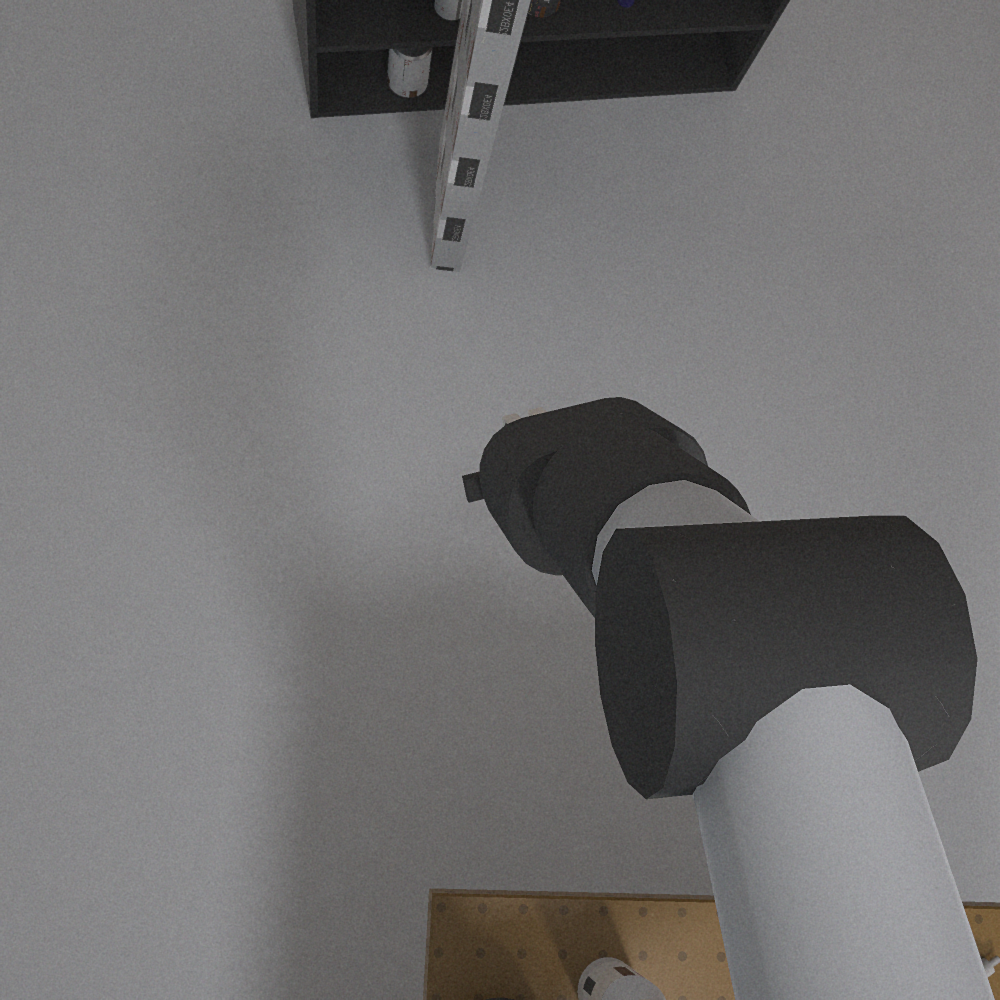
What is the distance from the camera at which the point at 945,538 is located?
1.80 m

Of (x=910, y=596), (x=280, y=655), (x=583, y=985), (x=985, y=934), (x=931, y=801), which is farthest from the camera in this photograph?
(x=931, y=801)

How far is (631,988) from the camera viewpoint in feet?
2.21

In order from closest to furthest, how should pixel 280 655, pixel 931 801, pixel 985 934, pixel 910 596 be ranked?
pixel 910 596 < pixel 985 934 < pixel 280 655 < pixel 931 801

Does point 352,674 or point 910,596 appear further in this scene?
point 352,674

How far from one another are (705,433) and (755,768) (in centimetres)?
158.4

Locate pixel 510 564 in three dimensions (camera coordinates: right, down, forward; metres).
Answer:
(0.017, 0.107, 1.658)

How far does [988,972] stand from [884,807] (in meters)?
0.71

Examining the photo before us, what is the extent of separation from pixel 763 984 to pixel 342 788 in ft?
4.58

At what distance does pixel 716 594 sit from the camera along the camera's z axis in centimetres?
23.4

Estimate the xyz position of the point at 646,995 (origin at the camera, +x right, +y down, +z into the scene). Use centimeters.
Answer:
(9.8, 33.0, 66.7)

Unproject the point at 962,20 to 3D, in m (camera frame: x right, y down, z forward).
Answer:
(0.969, -1.005, 2.095)

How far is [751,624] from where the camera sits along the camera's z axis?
23.2 cm

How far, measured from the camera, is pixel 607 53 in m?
1.92

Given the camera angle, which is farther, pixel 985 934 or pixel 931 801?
pixel 931 801

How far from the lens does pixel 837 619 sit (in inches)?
9.27

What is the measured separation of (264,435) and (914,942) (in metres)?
1.53

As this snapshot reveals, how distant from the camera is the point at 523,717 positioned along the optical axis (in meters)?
1.60

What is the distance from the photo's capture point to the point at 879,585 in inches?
9.49

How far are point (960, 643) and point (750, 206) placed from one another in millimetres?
1802

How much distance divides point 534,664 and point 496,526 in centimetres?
23.6

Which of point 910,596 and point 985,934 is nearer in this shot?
point 910,596

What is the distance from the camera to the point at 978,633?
176.1 cm
